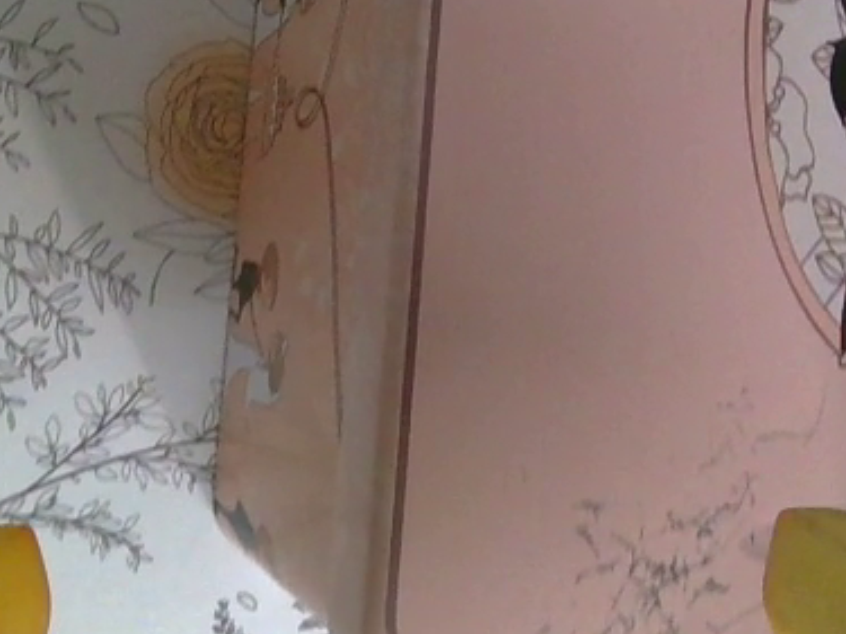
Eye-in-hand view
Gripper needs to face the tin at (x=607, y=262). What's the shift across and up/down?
right 3.0 cm, up 1.2 cm
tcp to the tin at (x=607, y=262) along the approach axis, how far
4.6 cm
